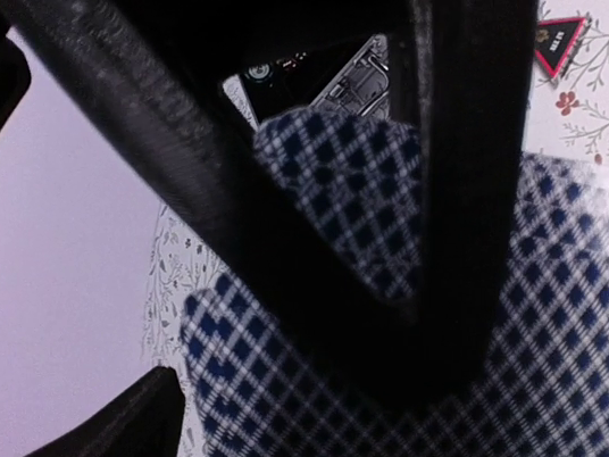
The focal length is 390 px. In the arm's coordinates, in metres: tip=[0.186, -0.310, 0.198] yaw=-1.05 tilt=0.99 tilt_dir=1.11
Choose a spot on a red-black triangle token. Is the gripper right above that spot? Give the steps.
Red-black triangle token: at (558, 35)
Going straight down, the gripper lands at: (515, 339)
Offset right in the image ≈ 0.074 m
Offset up in the image ≈ 0.212 m
Image right, in the arm's axes = (cos(yaw), sin(yaw)) = (cos(-1.05), sin(-1.05)) = (0.498, -0.867)
Image up, in the arm's axes = (-sin(yaw), cos(yaw)) = (0.867, 0.498)
Move = offset right · image right + offset up · image up = 0.074 · (0.498, -0.867) + 0.212 · (0.867, 0.498) = (0.221, 0.041) m
Target = tip + move = (0.186, -0.310) + (0.221, 0.041) = (0.407, -0.269) m
Distance to move = √(0.221² + 0.041²) = 0.225 m
Lined up (within 0.02 m)? 0.225 ≥ 0.02, so no
